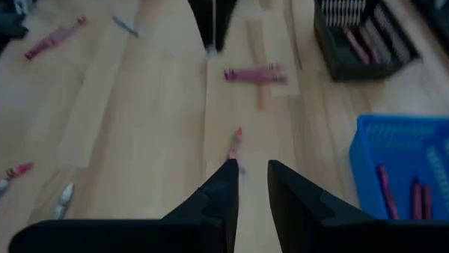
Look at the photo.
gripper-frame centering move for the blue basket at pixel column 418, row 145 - 21.5 centimeters right and 6.7 centimeters down.
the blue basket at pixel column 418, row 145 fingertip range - 28.3 centimeters.
